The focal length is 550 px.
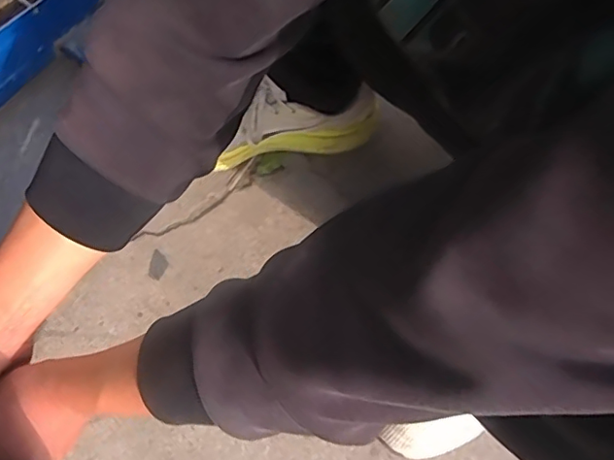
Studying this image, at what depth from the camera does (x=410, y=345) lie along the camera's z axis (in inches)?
8.39

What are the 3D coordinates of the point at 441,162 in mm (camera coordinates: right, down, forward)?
(144, -78, 693)

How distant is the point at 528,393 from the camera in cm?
20.0

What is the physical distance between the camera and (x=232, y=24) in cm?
28.7

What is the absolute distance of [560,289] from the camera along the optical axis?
0.191 meters

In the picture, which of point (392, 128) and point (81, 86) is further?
point (392, 128)

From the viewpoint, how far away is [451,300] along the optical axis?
206 millimetres

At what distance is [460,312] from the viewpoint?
0.675 feet

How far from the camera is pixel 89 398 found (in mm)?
323

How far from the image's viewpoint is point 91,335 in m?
0.548

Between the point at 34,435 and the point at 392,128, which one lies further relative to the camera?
the point at 392,128

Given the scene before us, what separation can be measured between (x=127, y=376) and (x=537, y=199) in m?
0.243

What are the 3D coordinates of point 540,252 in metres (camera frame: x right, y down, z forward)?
(0.068, 0.007, 0.192)

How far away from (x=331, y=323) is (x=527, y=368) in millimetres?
67

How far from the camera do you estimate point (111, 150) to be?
315mm

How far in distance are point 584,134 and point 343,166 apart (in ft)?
1.633

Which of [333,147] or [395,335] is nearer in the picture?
[395,335]

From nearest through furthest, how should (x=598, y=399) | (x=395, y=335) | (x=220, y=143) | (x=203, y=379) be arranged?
(x=598, y=399), (x=395, y=335), (x=203, y=379), (x=220, y=143)

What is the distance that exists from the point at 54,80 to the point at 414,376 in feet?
1.945

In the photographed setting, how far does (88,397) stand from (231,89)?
209 mm

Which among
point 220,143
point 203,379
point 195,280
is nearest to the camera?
point 203,379

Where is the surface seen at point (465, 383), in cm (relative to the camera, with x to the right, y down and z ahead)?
(5.0, 5.2, 20.4)
